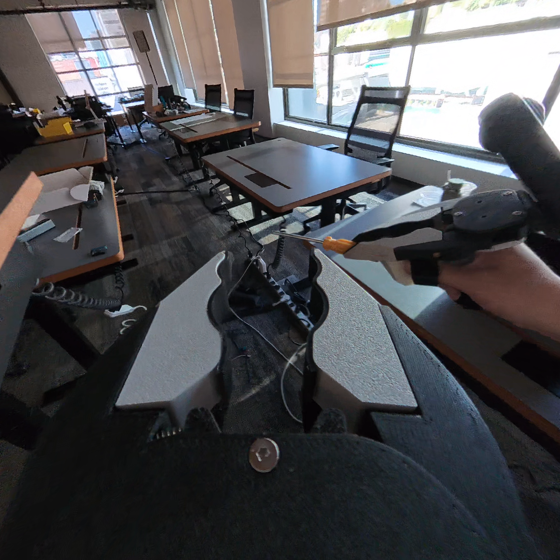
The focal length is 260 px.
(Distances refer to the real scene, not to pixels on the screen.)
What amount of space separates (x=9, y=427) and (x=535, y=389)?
1256 mm

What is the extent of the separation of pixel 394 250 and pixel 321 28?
13.507ft

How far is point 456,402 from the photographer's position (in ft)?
0.21

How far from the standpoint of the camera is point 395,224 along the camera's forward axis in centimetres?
28.5

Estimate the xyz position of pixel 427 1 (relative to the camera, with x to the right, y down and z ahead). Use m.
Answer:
(1.277, -2.437, 2.236)

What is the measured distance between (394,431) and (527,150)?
227 millimetres

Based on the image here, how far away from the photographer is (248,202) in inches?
113.14

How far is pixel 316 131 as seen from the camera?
3750 mm

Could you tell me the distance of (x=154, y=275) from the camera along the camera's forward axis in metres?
2.00

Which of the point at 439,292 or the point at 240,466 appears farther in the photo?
the point at 439,292

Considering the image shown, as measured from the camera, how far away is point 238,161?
1.83 meters

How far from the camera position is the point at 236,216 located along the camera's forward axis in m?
2.66

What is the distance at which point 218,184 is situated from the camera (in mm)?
3021

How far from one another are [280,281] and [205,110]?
10.289 ft

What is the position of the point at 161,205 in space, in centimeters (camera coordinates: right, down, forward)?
(-142.7, -90.8, 301.8)

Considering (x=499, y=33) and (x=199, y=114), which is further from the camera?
(x=199, y=114)

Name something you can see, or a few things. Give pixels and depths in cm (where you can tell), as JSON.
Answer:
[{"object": "power strip", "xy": [280, 295], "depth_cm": 166.1}, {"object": "screwdriver", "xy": [336, 244], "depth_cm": 30.9}, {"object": "dark desk", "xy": [297, 175], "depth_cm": 151.5}, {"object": "mesh chair", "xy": [372, 128]}]

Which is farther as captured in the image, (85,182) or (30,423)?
(85,182)
